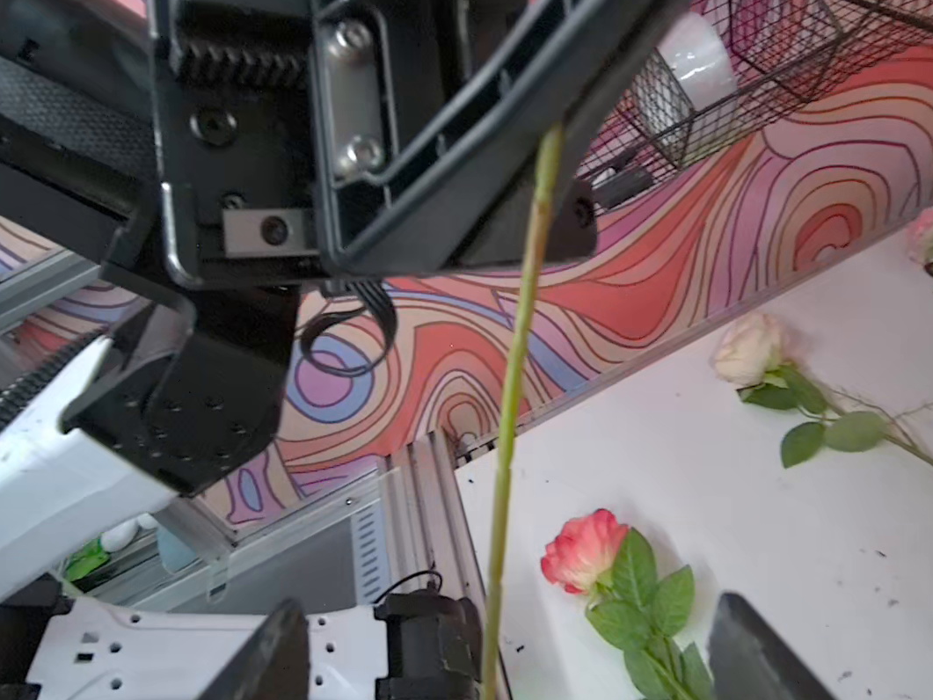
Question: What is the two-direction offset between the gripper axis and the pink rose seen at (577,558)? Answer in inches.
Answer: 2.3in right, 12.7in down.

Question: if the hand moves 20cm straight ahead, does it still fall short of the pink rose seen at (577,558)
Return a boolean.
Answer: True

